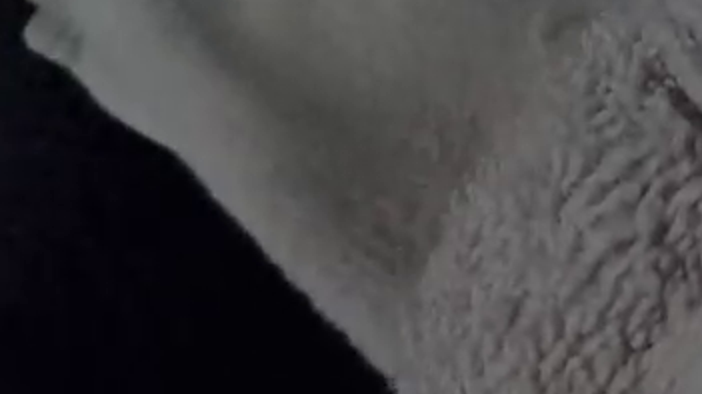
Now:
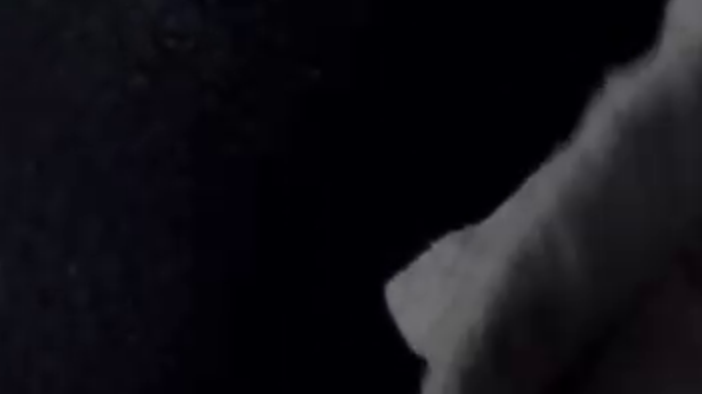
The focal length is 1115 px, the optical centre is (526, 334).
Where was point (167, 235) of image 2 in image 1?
out of view
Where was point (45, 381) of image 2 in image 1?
out of view
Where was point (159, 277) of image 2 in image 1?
out of view
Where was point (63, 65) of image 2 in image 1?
out of view
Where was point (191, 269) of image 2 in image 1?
out of view
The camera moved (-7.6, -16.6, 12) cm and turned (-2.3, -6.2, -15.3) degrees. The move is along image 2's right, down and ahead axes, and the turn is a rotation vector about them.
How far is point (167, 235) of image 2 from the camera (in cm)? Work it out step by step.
In image 1: out of view, so can't triangulate
Estimated depth ≈ 26.9 cm
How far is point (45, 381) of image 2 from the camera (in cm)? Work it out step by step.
In image 1: out of view, so can't triangulate
Estimated depth ≈ 28.2 cm
